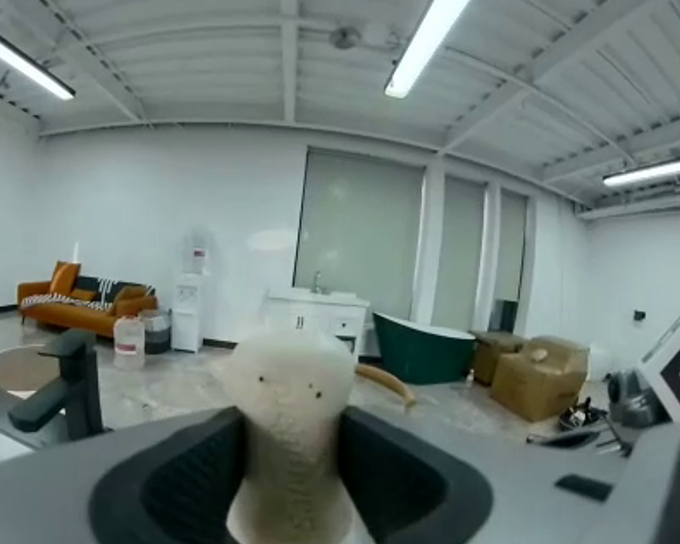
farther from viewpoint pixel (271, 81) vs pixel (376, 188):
Pixel (376, 188)
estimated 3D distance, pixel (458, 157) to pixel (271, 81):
2.35 metres
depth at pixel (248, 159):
2.61 metres
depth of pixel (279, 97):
2.32 metres
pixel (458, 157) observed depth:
3.11 metres
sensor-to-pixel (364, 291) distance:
2.96 metres
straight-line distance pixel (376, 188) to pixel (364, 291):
1.20 metres
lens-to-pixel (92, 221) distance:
2.16 metres
